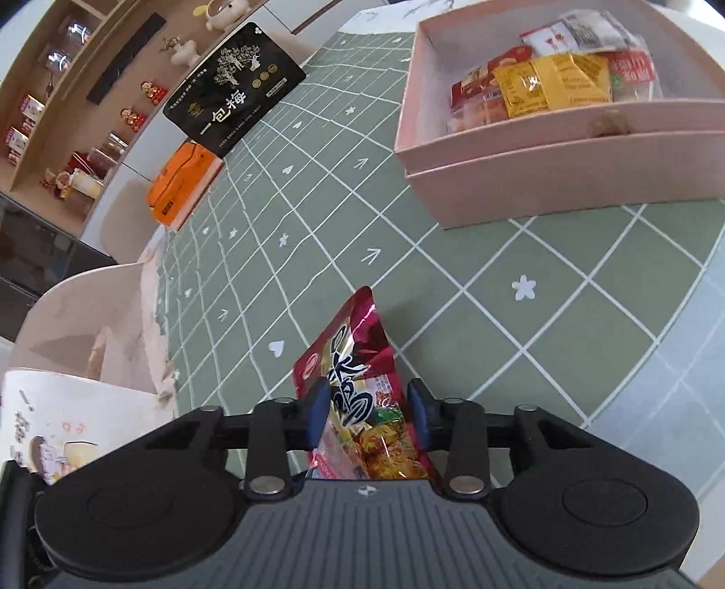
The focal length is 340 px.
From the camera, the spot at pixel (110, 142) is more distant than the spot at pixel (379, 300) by 835 mm.
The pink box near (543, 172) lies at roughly 137 mm from the camera.
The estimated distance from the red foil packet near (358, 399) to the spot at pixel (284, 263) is 181 mm.
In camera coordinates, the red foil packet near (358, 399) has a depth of 134 mm.
